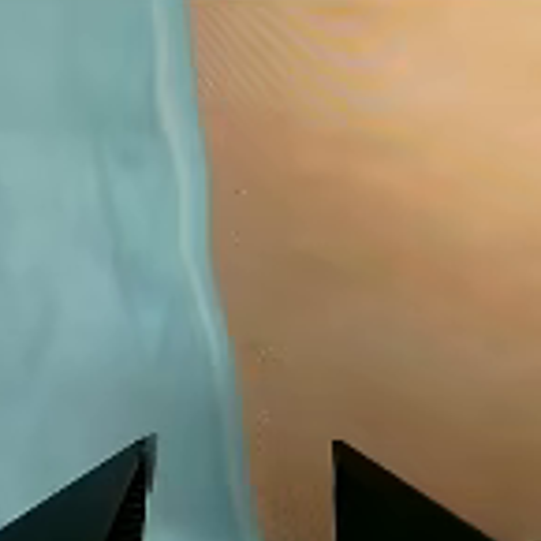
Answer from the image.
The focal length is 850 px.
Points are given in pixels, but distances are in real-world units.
The direct distance between the point at column 483, row 199 and the point at column 221, row 330 works out to 89 mm.
The distance of the point at column 453, row 65 from the point at column 169, row 371 is about 130 mm.
The photo places the point at column 95, row 199 at a depth of 263 mm.
The real-world distance between the point at column 95, row 199 and the point at column 173, row 80 is approximately 47 mm.
From where the picture was taken, the point at column 453, row 65 is about 210 mm away.
The point at column 483, row 326 appears at a camera distance of 230 mm.
Seen from the camera, of the point at column 483, row 199 and the point at column 221, row 330 the further one is the point at column 221, row 330.
